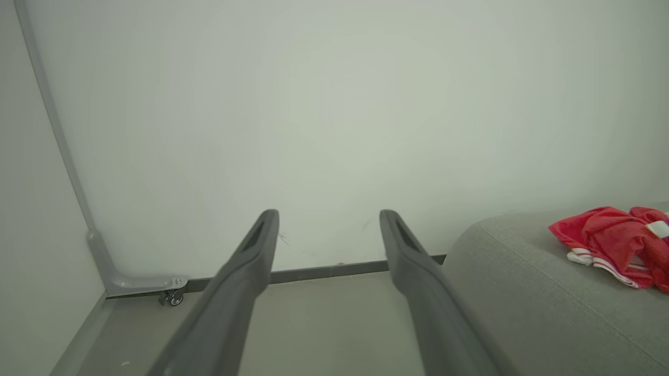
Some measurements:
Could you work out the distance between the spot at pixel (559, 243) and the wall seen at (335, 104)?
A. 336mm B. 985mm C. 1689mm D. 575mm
D
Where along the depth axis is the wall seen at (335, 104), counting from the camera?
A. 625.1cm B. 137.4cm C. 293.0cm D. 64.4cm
D
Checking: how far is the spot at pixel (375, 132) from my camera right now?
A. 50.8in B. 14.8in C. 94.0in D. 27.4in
D
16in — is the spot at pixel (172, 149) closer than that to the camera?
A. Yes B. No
B
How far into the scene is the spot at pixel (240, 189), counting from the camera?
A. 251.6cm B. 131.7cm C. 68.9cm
C
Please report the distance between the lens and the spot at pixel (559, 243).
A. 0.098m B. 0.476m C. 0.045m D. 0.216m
B
